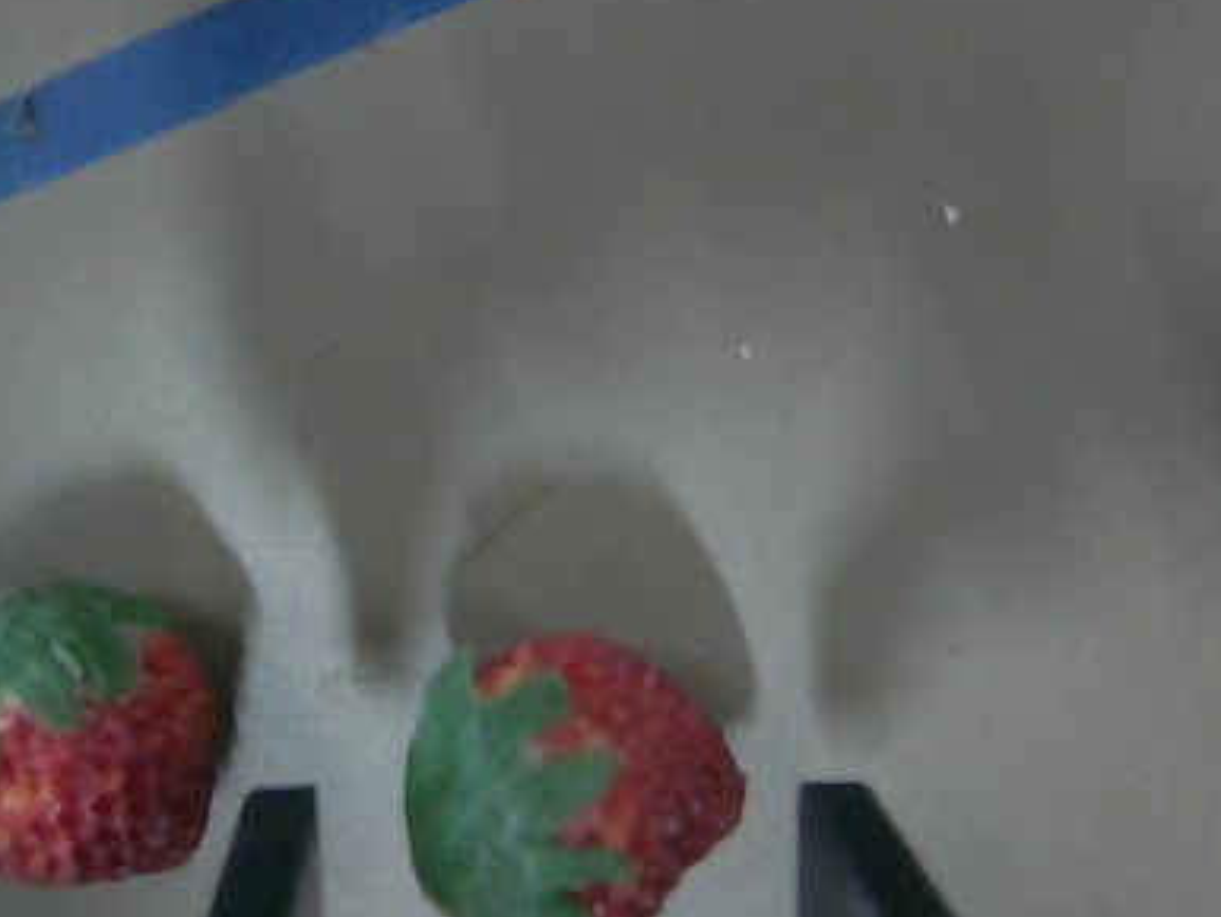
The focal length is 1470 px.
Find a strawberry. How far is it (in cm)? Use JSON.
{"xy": [65, 712], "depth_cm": 14.9}
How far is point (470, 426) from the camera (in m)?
0.162
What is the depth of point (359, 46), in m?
0.152
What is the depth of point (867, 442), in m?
0.158
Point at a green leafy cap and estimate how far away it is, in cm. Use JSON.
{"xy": [493, 801], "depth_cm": 14.6}
